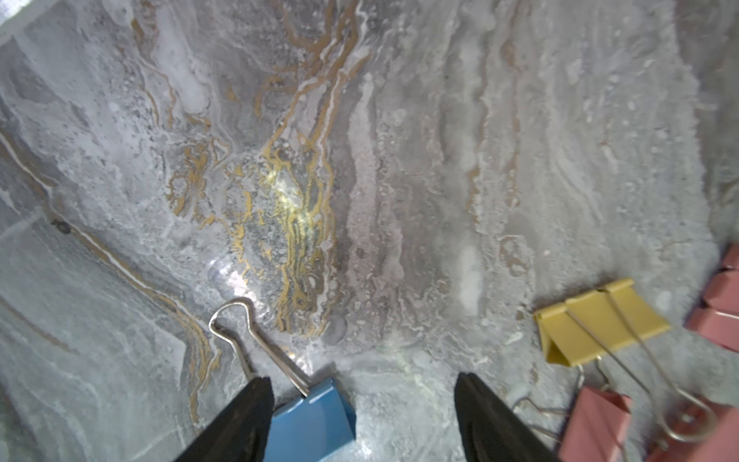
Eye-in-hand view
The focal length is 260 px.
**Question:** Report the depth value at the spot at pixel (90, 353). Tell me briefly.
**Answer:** Looking through the camera, the spot at pixel (90, 353) is about 11.1 cm away.

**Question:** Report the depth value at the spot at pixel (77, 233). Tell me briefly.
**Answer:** The spot at pixel (77, 233) has a depth from the camera of 10.6 cm.

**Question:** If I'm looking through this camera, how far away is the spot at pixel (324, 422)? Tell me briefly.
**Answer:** The spot at pixel (324, 422) has a depth from the camera of 11.6 cm.

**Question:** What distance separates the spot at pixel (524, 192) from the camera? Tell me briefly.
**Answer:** The spot at pixel (524, 192) lies at roughly 12.7 cm from the camera.

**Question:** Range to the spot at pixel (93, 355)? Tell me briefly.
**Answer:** The range from the camera to the spot at pixel (93, 355) is 11.2 cm.

